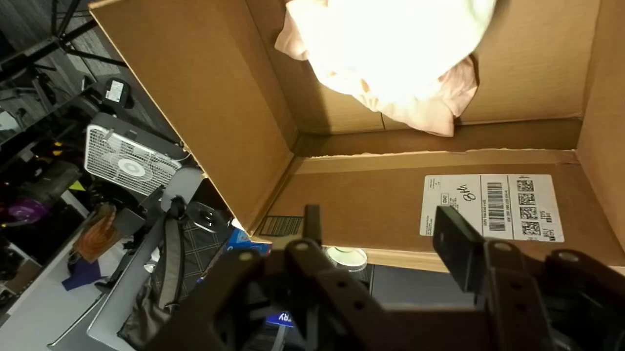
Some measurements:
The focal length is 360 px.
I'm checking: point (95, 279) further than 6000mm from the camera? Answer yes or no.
No

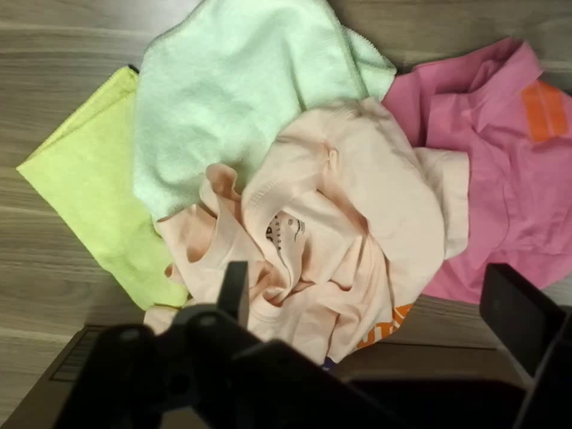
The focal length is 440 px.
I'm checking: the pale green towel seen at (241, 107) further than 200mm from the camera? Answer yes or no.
Yes

